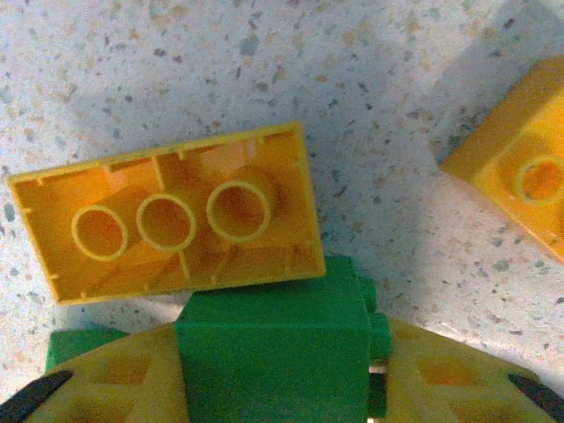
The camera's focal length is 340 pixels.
Operator: In this picture, how far from the camera is the upturned yellow brick @ x=172, y=219? [mm]
Robot: 80
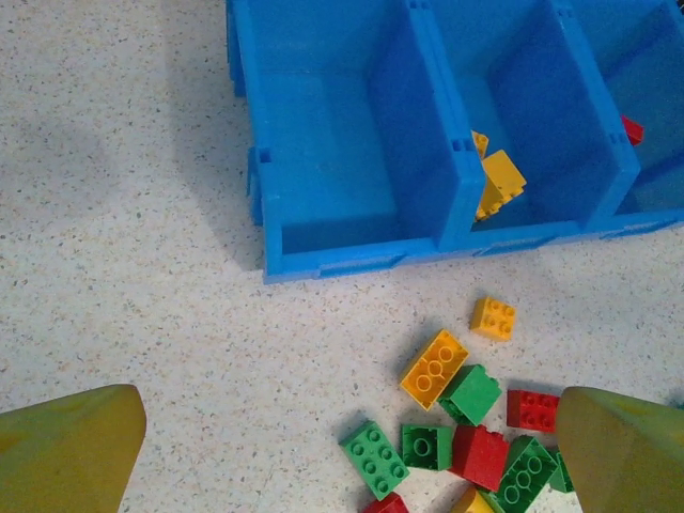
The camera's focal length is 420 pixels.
Operator: In this picture, how far from the camera is the spot at x=368, y=207? [mm]
Robot: 401
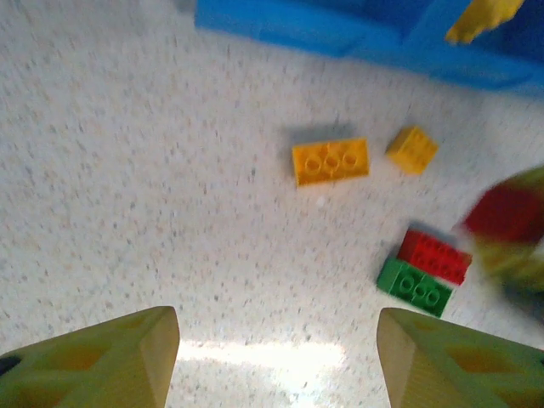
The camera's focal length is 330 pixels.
Operator: In this picture, how far from the camera is the small yellow square brick @ x=412, y=149? [mm]
Robot: 283
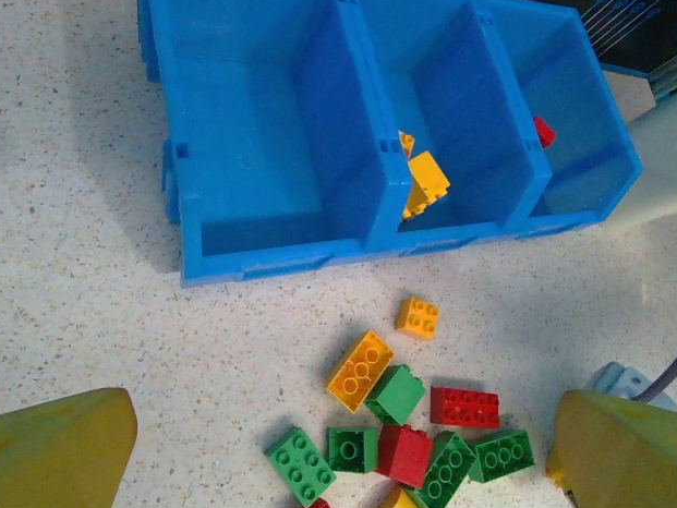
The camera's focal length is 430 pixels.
Operator: In this picture, how far from the camera is the blue three-compartment tray @ x=262, y=138? [mm]
Robot: 402
